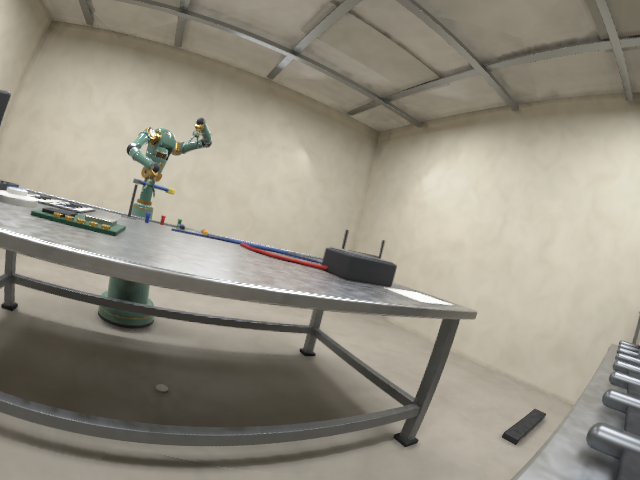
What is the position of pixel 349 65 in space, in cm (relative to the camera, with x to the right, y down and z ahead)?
(40.4, -239.1, 359.7)

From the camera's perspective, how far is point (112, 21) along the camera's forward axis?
9.254 feet

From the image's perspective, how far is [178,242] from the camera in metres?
1.21

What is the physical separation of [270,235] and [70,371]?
392.1 cm

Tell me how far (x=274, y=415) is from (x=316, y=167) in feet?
14.23

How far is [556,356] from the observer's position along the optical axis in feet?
7.29

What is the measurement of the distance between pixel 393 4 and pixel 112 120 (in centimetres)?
400.1

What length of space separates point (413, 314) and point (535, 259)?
2.58 meters

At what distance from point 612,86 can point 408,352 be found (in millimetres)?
3902

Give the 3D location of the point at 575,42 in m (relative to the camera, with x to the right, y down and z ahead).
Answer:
(2.433, -1.881, 1.633)

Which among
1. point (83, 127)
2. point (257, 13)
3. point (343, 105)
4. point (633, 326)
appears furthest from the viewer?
point (343, 105)

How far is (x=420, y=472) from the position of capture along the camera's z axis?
1096 millimetres

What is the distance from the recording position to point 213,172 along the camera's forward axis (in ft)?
14.11

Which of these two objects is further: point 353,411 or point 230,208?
point 230,208

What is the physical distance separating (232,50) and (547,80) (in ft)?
13.93

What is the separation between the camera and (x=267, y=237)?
4.87 m

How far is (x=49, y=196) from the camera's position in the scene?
1.42 meters

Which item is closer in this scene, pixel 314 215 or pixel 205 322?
pixel 205 322

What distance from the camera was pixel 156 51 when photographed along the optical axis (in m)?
3.52

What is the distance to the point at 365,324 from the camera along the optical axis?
3974 millimetres

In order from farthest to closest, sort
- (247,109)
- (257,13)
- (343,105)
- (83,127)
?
(343,105)
(247,109)
(83,127)
(257,13)

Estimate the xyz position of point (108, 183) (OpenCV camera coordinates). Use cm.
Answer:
(-307.9, -82.3, 353.4)

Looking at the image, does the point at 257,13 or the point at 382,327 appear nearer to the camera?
the point at 257,13
